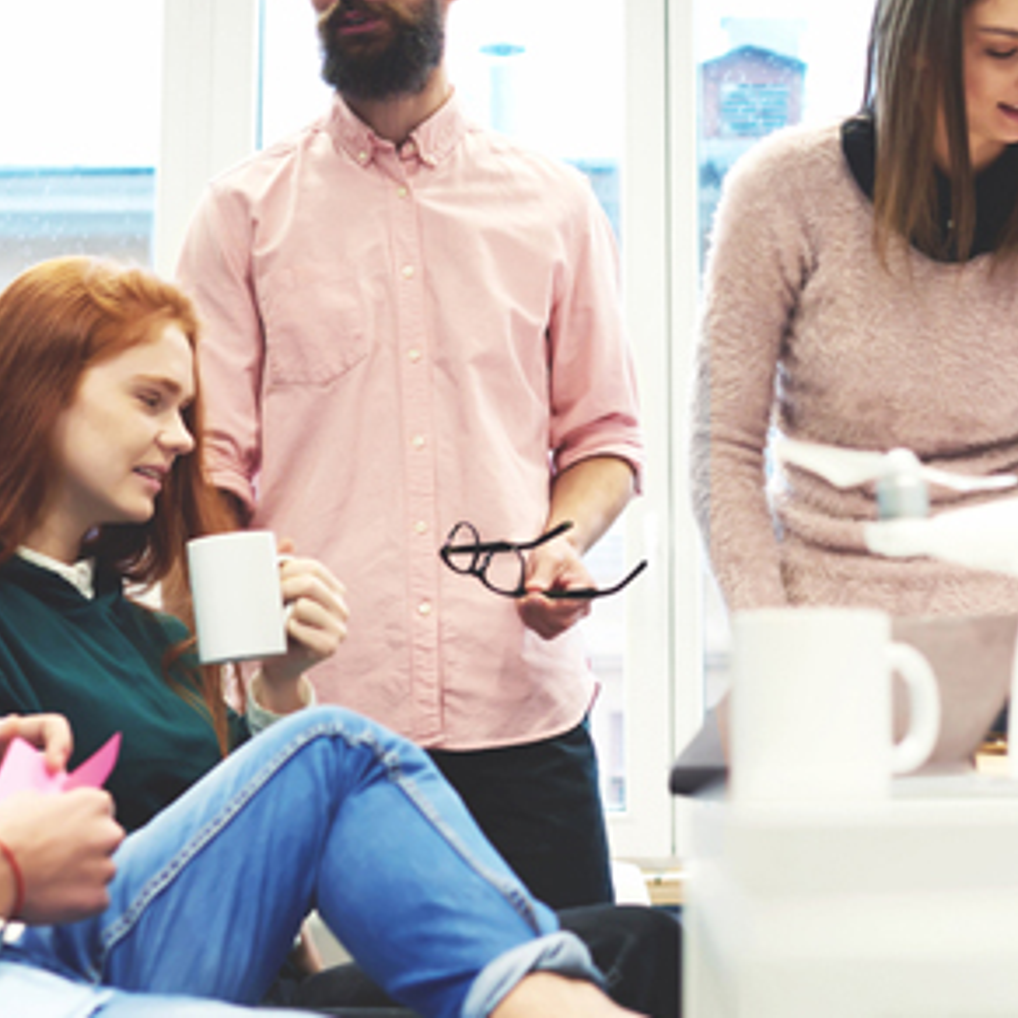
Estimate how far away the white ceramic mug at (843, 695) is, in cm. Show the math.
Edge pixels: (731, 705), (940, 705)
Physical size ≈ 9.2 cm
Size in the image = 940 − 731 = 209 px
Focal length ≈ 2100 px
Distance from the camera = focal length × physical size ÷ size in the image = 2100 × 9.2 ÷ 209 = 92.4 cm
